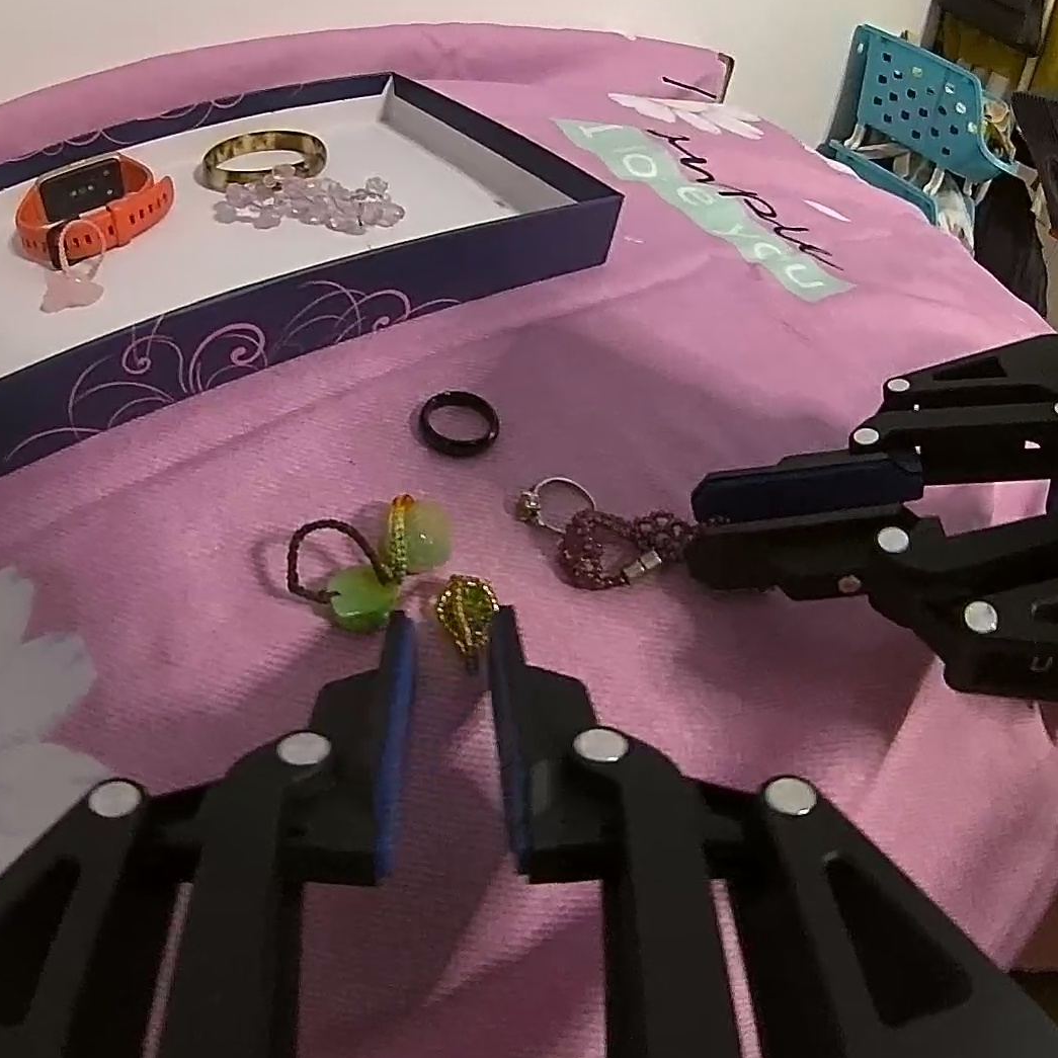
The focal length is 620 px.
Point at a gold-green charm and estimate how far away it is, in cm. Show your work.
Location: (465, 612)
Opposite edges: (452, 646), (474, 576)
Size in the image = √((474 - 452)² + (646 - 576)²) = 73 px
Real size ≈ 1.6 cm
Depth = focal length · real size / size in the image = 620 · 1.6 / 73 = 13.6 cm
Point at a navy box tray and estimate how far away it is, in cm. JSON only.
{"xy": [201, 351], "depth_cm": 16.3}
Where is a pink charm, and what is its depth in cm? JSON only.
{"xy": [70, 291], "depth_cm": 19.3}
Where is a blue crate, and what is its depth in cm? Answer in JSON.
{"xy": [914, 110], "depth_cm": 62.1}
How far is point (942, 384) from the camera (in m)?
0.13
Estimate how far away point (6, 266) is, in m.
0.21
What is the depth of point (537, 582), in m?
0.14
